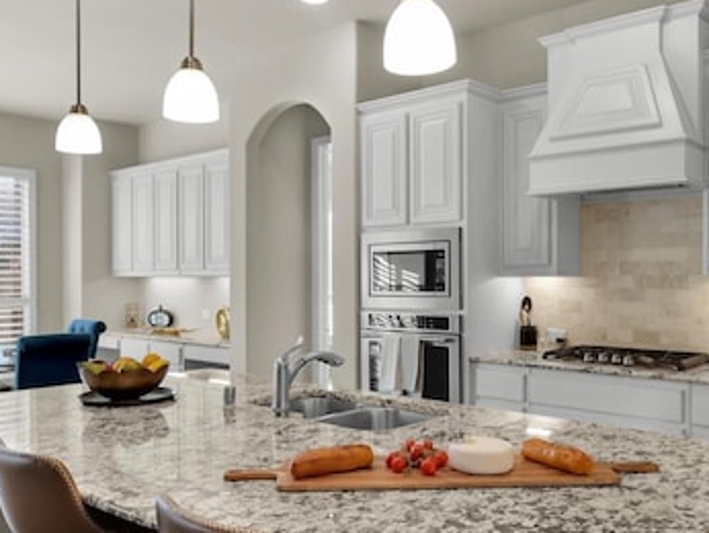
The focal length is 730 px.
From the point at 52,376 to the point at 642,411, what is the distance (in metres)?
3.30

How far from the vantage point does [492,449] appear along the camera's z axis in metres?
1.57

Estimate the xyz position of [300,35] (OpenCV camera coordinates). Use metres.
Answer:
(-0.35, -1.51, 4.84)

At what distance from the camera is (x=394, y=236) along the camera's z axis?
173 inches

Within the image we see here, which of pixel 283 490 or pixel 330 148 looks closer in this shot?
pixel 283 490

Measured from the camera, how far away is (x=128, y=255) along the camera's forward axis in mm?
7351

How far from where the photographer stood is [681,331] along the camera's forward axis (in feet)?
12.5

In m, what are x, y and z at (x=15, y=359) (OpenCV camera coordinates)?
(-2.11, 0.59, 4.61)

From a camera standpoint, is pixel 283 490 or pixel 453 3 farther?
pixel 453 3

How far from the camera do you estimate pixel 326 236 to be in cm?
560

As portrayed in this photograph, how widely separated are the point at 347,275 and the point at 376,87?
122 centimetres

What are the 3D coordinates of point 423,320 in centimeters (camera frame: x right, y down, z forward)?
(40, 32, 417)

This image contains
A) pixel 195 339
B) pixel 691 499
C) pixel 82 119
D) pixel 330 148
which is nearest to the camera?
pixel 691 499

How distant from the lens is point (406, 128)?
4.29 m

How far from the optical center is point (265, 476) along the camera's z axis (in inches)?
63.4

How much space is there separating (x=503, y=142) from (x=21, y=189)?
518 cm

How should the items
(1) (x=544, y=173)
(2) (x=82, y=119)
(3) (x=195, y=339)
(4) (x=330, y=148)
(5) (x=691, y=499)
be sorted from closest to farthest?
(5) (x=691, y=499)
(2) (x=82, y=119)
(1) (x=544, y=173)
(4) (x=330, y=148)
(3) (x=195, y=339)

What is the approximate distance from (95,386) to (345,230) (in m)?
2.35

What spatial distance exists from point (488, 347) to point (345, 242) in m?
1.14

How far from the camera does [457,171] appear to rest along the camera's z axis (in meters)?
4.06

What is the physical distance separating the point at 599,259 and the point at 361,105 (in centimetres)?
171

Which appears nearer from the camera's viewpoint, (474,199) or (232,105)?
(474,199)

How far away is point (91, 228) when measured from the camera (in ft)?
24.3
